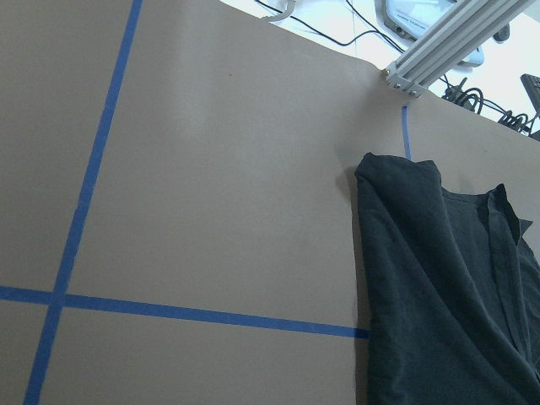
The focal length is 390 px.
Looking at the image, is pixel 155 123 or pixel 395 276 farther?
pixel 395 276

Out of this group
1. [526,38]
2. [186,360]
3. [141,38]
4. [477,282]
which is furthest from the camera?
[526,38]

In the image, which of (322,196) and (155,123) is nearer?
(155,123)

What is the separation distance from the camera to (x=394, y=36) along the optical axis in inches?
34.62

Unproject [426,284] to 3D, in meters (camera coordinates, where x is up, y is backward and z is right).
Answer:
(-0.096, -0.473, 0.188)

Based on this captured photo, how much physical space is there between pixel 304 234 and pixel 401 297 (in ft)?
0.45

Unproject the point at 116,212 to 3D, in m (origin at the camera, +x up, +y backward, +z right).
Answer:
(-0.007, -0.353, -0.139)

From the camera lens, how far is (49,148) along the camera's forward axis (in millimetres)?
348

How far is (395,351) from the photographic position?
41.5 centimetres

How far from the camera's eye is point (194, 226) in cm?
38.2

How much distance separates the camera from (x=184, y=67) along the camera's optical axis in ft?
1.47

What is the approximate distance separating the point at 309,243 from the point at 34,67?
325mm

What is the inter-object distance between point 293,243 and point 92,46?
294 mm

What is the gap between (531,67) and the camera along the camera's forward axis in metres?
1.16

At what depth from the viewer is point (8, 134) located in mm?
337

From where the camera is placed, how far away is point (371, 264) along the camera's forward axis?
1.494ft

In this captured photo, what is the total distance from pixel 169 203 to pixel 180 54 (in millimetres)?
188

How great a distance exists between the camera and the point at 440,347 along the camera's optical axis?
0.45 metres

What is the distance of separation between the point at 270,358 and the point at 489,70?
3.280 ft

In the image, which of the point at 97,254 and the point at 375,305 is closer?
the point at 97,254

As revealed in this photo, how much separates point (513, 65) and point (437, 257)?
0.91 meters

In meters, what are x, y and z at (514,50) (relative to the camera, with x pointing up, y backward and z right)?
(0.455, -1.146, 0.716)

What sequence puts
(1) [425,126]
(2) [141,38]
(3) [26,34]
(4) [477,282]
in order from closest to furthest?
(3) [26,34] < (2) [141,38] < (4) [477,282] < (1) [425,126]
